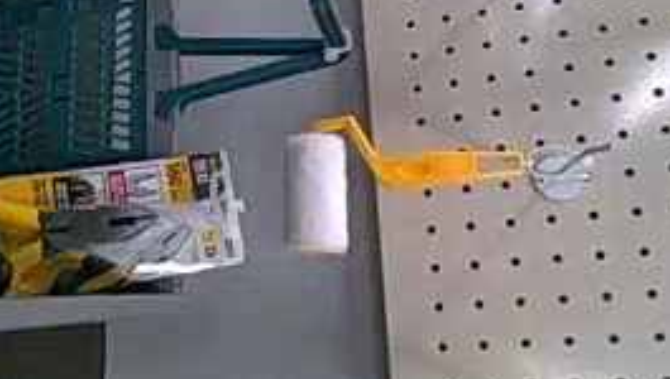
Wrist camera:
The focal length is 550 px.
pixel x=266, y=21 depth (meters): 0.53
crate (x, y): x=54, y=41
far object the yellow-handled pliers @ x=104, y=213 vs pixel x=241, y=334: pixel x=241, y=334
